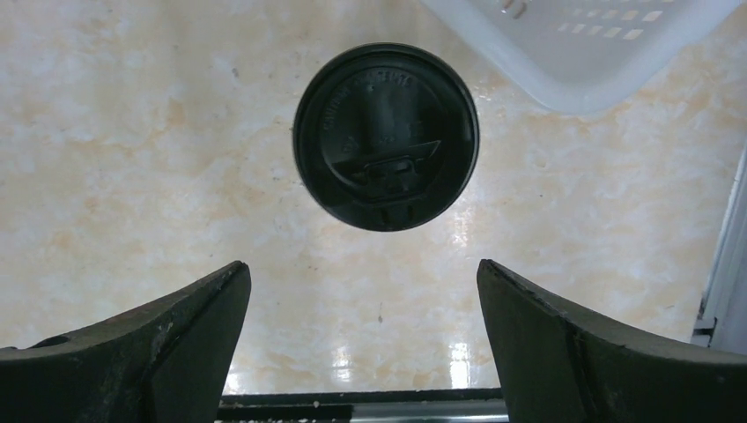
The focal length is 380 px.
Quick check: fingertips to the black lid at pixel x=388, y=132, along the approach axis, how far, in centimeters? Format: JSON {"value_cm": 5.7}
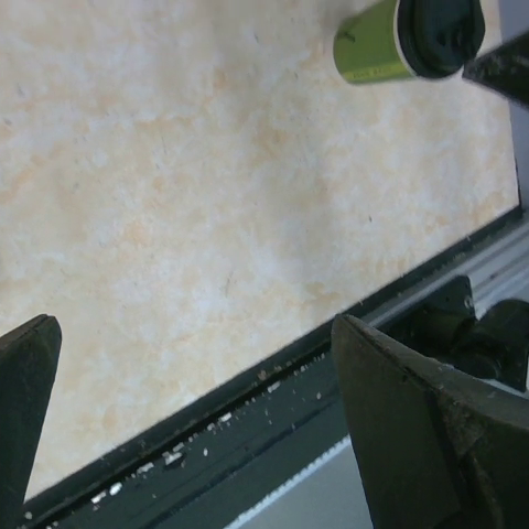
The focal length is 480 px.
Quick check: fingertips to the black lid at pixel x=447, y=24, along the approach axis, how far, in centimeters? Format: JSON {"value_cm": 32.2}
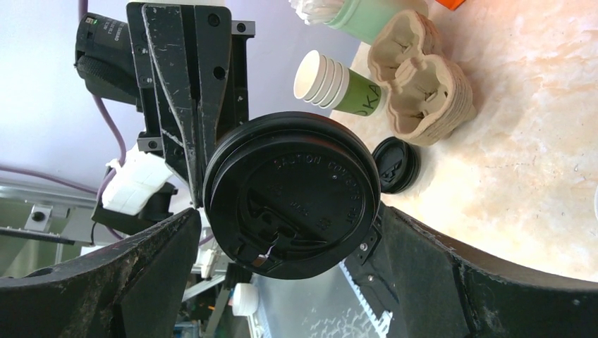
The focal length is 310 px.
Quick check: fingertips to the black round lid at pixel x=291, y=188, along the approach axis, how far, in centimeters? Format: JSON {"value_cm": 0.8}
